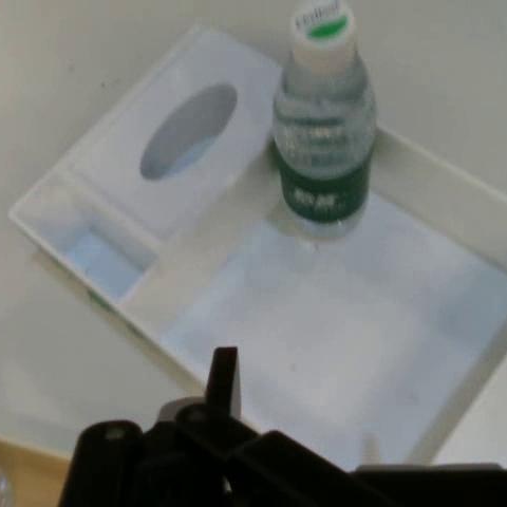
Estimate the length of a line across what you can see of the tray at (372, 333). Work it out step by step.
Physical size ~ 31.2 cm
Edge pixels: (92, 130), (487, 377)
Size in the image = sqrt((487 - 92)**2 + (377 - 130)**2) = 466 px
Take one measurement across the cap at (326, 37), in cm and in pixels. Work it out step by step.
Physical size ~ 3.0 cm
Edge pixels: (292, 37), (355, 37)
Size in the image = 355 - 292 = 63 px
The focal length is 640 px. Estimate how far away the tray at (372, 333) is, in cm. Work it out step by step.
Depth = focal length * physical size / size in the image = 640 * 31.2 / 466 = 42.8 cm
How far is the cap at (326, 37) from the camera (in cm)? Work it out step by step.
Depth = focal length * physical size / size in the image = 640 * 3.0 / 63 = 30.5 cm
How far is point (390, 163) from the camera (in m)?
0.442
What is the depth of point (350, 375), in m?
0.427
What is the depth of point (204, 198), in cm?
41.2
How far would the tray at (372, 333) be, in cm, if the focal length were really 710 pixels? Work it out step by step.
Depth = focal length * physical size / size in the image = 710 * 31.2 / 466 = 47.5 cm
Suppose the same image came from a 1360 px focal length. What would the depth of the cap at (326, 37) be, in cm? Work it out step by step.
Depth = focal length * physical size / size in the image = 1360 * 3.0 / 63 = 64.8 cm
